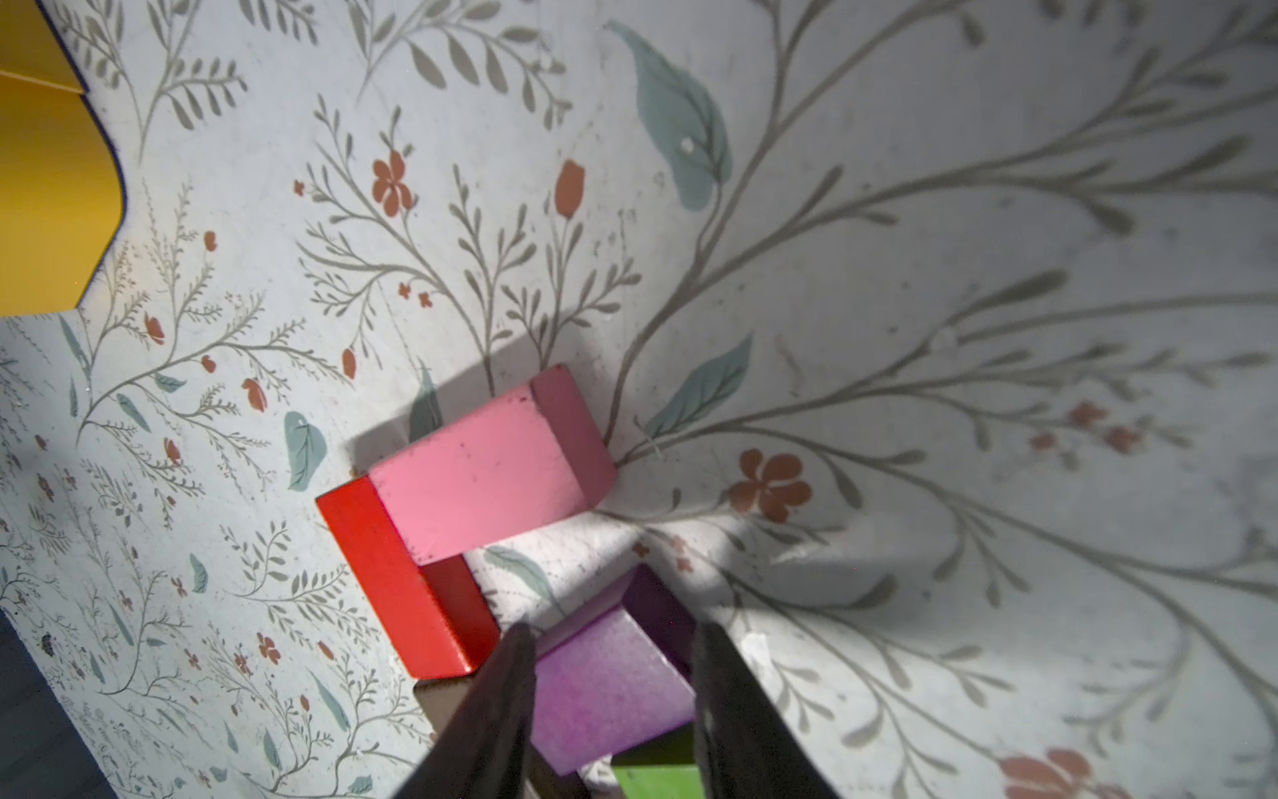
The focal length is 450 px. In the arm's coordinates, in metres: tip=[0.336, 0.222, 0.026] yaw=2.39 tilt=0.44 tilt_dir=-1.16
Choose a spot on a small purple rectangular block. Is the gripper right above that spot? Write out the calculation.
Small purple rectangular block: at (609, 698)
Going straight down, the gripper lands at: (630, 632)
Error right in the picture ≈ -0.005 m
Error up in the picture ≈ -0.020 m
Picture right, in the arm's axes = (cos(yaw), sin(yaw)) = (cos(2.39), sin(2.39)) = (-0.731, 0.683)
Picture up, in the arm's axes = (-sin(yaw), cos(yaw)) = (-0.683, -0.731)
Move = error right × picture right + error up × picture up = -0.005 × (-0.731, 0.683) + (-0.020) × (-0.683, -0.731) = (0.017, 0.011) m
Target = tip + move = (0.336, 0.222) + (0.017, 0.011) = (0.353, 0.233) m
Length of the move = √(0.017² + 0.011²) = 0.02025 m
Lined up (within 0.02 m)? 0.02025 ≥ 0.02, so no
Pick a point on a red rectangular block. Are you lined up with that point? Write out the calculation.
Red rectangular block: at (393, 575)
Going straight down, the gripper lands at: (630, 632)
Error right in the picture ≈ -0.072 m
Error up in the picture ≈ -0.007 m, ignoring height (the point only appears above the landing spot because of the viewpoint)
Picture right, in the arm's axes = (cos(yaw), sin(yaw)) = (cos(2.39), sin(2.39)) = (-0.731, 0.683)
Picture up, in the arm's axes = (-sin(yaw), cos(yaw)) = (-0.683, -0.731)
Move = error right × picture right + error up × picture up = -0.072 × (-0.731, 0.683) + (-0.007) × (-0.683, -0.731) = (0.057, -0.044) m
Target = tip + move = (0.336, 0.222) + (0.057, -0.044) = (0.393, 0.178) m
Length of the move = √(0.057² + (-0.044)²) = 0.072 m
Lined up (within 0.02 m)? 0.072 ≥ 0.02, so no
